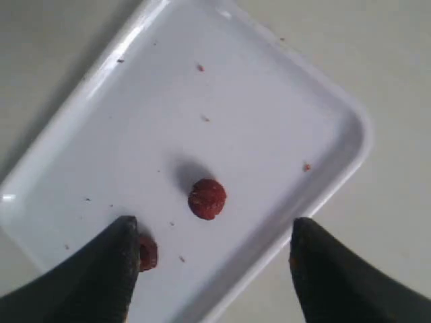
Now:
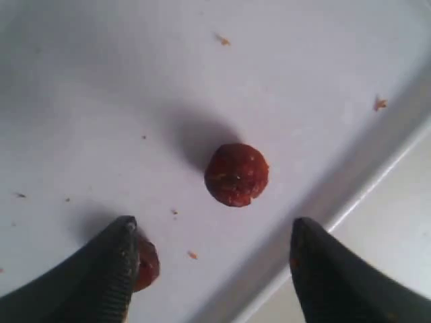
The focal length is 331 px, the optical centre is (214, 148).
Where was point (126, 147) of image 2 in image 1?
[149, 177]
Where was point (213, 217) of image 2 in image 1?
[196, 231]
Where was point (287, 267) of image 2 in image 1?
[243, 278]
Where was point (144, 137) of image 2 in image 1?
[158, 171]
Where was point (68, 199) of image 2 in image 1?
[112, 205]
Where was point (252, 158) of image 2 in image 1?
[215, 187]
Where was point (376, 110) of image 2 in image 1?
[305, 171]
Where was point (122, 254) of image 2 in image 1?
on the gripper
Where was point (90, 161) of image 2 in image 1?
[128, 184]
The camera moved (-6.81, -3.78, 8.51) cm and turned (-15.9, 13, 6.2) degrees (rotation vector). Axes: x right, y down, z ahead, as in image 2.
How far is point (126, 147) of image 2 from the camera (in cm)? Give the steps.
Match in image 1: (149, 177)
Lens distortion: small
Without the rotation = (149, 177) rotated by (15.9, -13, -6.2) degrees = (63, 95)
Parallax in x = 63 - 126 = -63 px
Pixels from centre = 63 - 214 = -151 px
Depth = (focal length * move right - pixels from centre * move ahead) / parallax = (331 * (-6.81) - (-151) * 8.51) / (-63) = (-2254.11 - (-1285.01)) / (-63) = -969.1 / (-63) = 15.4 cm
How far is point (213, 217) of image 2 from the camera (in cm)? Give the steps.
Match in image 1: (196, 231)
Lens distortion: small
Without the rotation = (196, 231) rotated by (15.9, -13, -6.2) degrees = (124, 144)
Parallax in x = 124 - 213 = -89 px
Pixels from centre = 124 - 214 = -90 px
Depth = (focal length * move right - pixels from centre * move ahead) / parallax = (331 * (-6.81) - (-90) * 8.51) / (-89) = (-2254.11 - (-765.9)) / (-89) = -1488.21 / (-89) = 16.7 cm
